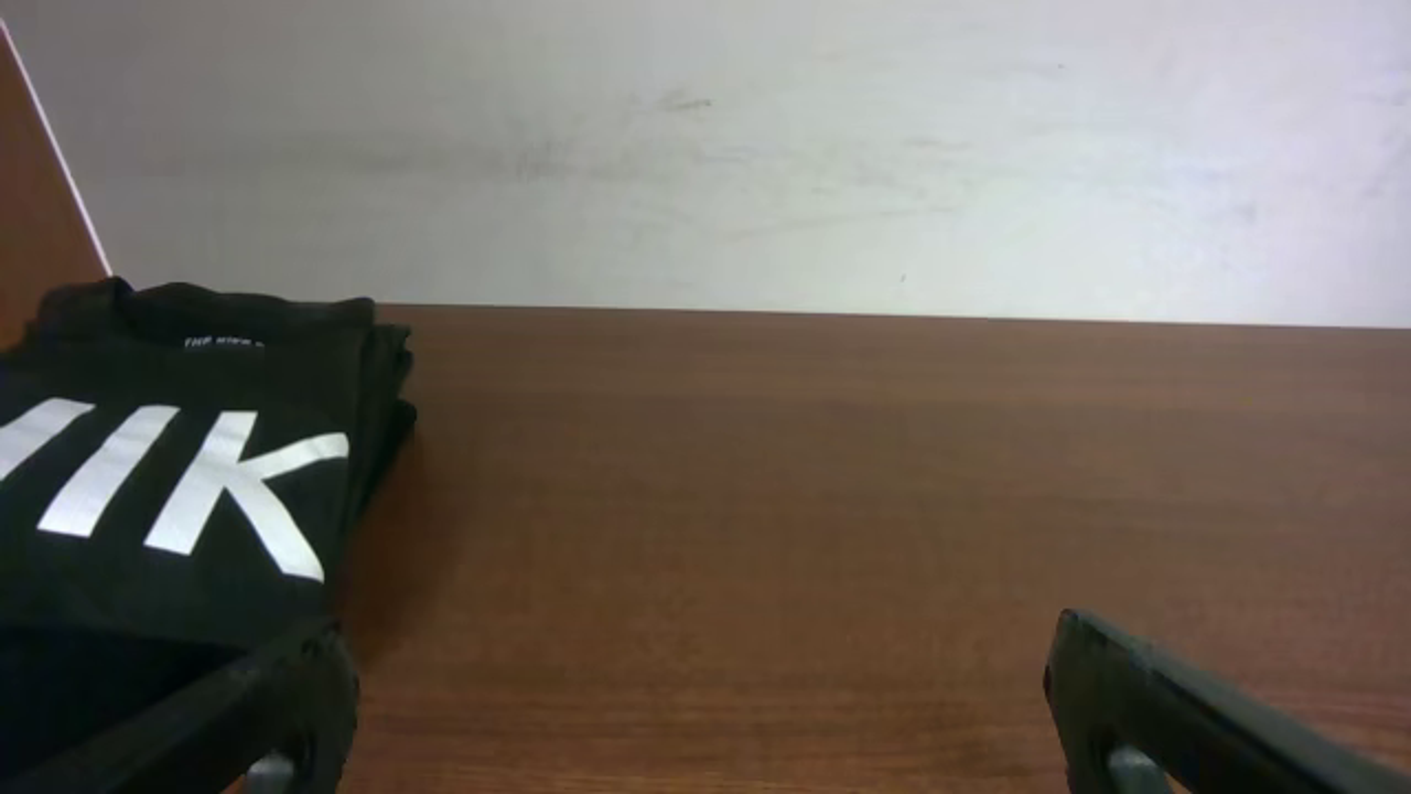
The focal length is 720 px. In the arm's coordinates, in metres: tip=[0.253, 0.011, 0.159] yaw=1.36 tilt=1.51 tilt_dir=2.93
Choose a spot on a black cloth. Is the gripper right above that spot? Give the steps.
Black cloth: pixel (199, 351)
Where the gripper would land: below the picture
Gap right in the picture ≈ -0.248 m
Gap up in the picture ≈ 0.246 m
Picture right, in the arm's axes = (cos(yaw), sin(yaw)) = (cos(1.36), sin(1.36)) = (0.209, 0.978)
Picture up, in the arm's axes = (-sin(yaw), cos(yaw)) = (-0.978, 0.209)
Move = gap right × picture right + gap up × picture up = -0.248 × (0.209, 0.978) + 0.246 × (-0.978, 0.209) = (-0.292, -0.191) m
New position = tip + move = (0.253, 0.011) + (-0.292, -0.191) = (-0.039, -0.180) m
Distance to move = √((-0.292)² + (-0.191)²) = 0.349 m
Lined up (within 0.02 m)? 0.349 ≥ 0.02, so no
